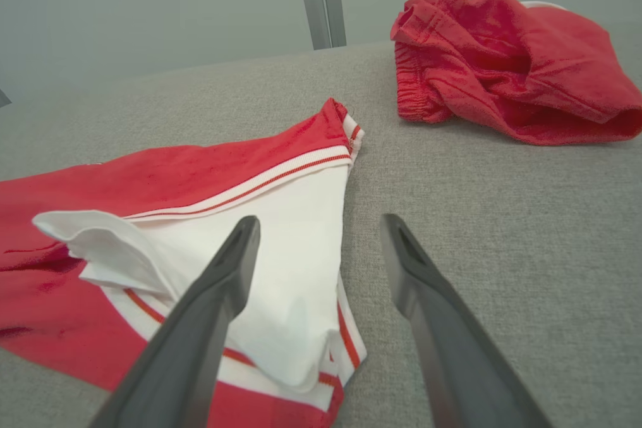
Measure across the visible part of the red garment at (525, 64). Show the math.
Actual span ~ 13.6 cm
Edge pixels: (393, 40), (633, 85)
Span in pixels = sqrt((633 - 393)**2 + (85 - 40)**2) = 244 px
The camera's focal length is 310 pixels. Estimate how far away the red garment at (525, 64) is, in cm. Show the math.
Depth = focal length * actual span / span in pixels = 310 * 13.6 / 244 = 17.3 cm
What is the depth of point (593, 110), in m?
0.162
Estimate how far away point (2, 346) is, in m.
0.163
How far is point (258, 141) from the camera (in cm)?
22.1
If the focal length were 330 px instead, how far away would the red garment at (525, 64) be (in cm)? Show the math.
Depth = focal length * actual span / span in pixels = 330 * 13.6 / 244 = 18.4 cm
